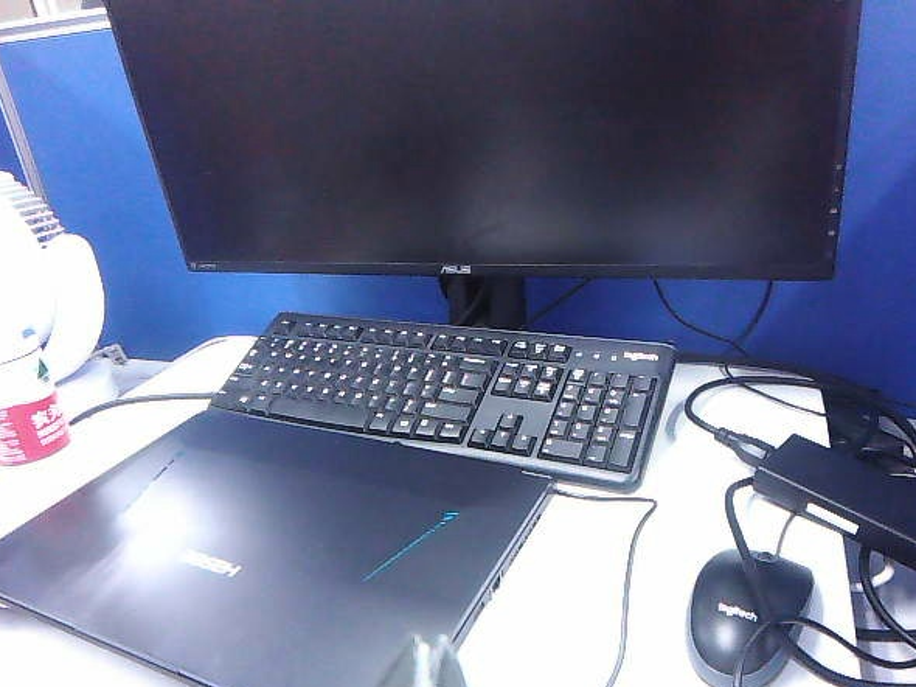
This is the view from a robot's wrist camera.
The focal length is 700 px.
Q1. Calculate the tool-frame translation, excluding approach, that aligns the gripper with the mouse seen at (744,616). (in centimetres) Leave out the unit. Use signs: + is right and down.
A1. [13.8, 22.6]

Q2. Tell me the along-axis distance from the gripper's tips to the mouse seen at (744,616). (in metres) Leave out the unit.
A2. 0.193

